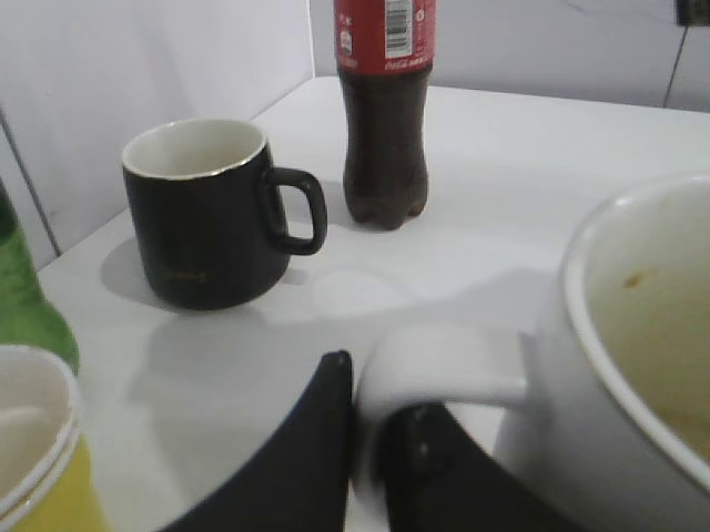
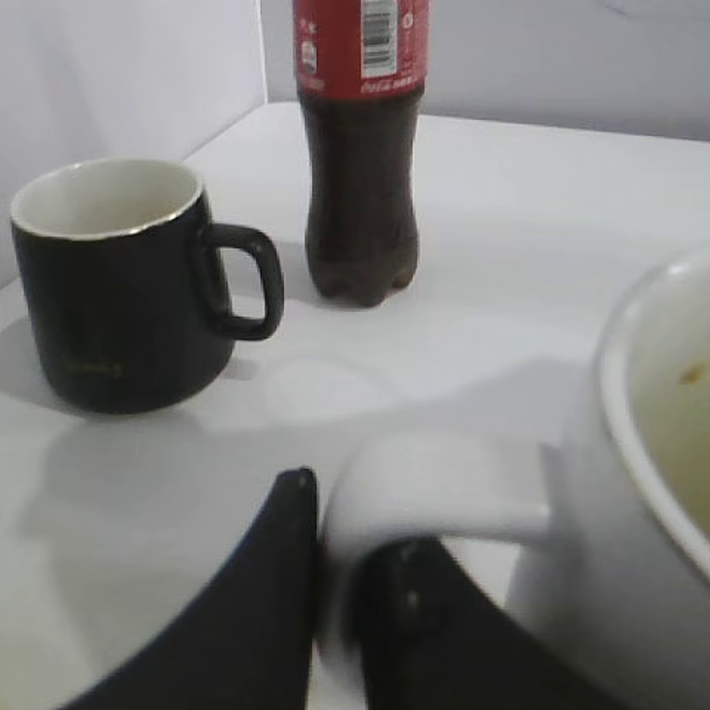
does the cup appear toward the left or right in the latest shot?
right

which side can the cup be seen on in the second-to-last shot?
right

